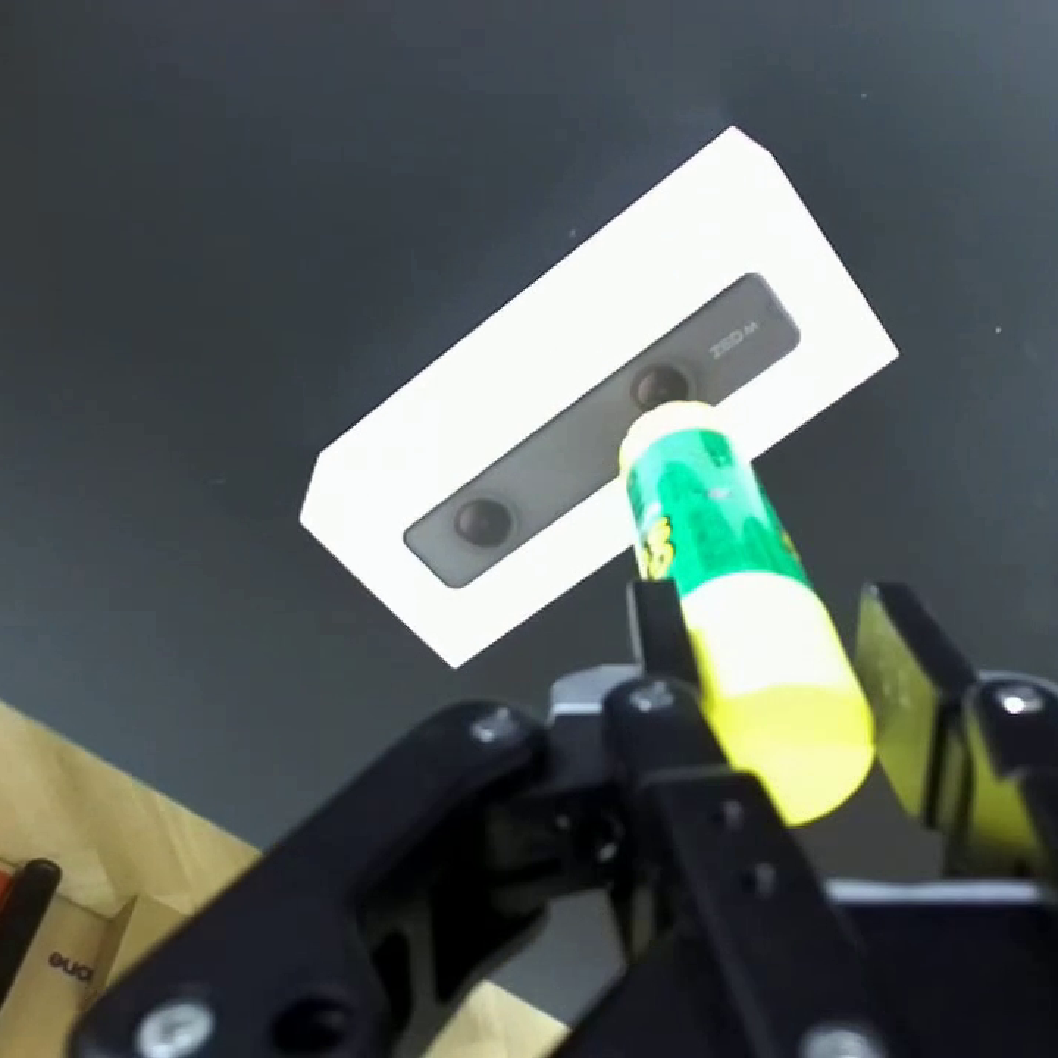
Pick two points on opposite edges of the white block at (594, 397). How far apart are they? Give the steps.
Physical span ≈ 15.3 cm
Endpoints: (349, 571), (824, 235)
Span in the image = √((824 − 349)² + (571 − 235)²) = 582 px
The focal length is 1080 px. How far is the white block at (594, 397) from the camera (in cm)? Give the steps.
Distance = focal length × physical span / span in the image = 1080 × 15.3 / 582 = 28.4 cm
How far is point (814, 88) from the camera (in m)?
0.294
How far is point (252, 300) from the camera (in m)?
0.310
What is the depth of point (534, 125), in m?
0.293
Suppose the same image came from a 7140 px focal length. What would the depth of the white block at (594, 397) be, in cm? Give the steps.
Distance = focal length × physical span / span in the image = 7140 × 15.3 / 582 = 187.7 cm
